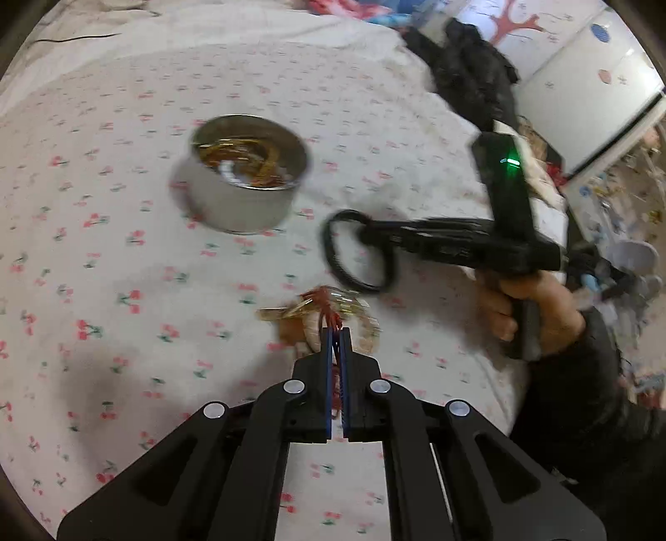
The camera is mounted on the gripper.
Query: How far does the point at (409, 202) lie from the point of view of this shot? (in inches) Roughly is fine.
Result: 12
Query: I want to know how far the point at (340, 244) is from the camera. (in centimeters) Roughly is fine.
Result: 22
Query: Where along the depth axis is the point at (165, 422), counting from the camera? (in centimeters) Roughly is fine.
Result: 10
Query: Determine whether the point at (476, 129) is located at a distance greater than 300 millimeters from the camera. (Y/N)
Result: Y
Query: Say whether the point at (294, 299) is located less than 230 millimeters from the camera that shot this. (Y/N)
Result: Y
